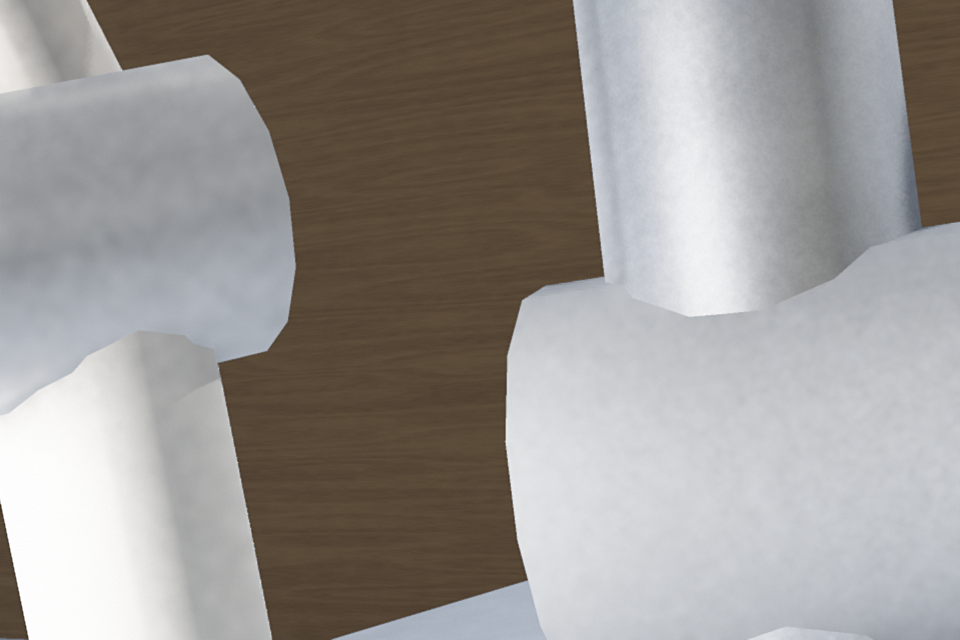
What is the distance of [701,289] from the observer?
654 millimetres

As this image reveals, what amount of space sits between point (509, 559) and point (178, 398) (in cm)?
446.9

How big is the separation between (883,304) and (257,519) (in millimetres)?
4760

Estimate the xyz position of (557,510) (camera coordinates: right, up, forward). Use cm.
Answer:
(1.7, -4.3, 64.8)

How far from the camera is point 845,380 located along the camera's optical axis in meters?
0.631

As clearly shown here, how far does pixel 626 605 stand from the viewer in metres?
0.650

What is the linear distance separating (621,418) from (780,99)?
0.082 metres

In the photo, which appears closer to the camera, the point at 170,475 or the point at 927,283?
the point at 170,475

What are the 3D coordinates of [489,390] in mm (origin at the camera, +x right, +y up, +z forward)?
(16, -120, 4884)

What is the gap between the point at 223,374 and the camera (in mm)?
5336

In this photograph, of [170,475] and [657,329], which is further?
[657,329]

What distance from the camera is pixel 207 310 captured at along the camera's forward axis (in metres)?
0.486

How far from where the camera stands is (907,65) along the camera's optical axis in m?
4.183

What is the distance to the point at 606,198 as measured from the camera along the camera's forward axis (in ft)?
2.235

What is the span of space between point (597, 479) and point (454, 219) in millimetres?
4217

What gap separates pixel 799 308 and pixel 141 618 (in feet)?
0.700

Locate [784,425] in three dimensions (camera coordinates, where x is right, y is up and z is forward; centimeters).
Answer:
(6.7, -2.3, 63.3)

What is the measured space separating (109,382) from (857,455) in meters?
0.208

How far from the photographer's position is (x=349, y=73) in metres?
4.954

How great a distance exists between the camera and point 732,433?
0.637 meters
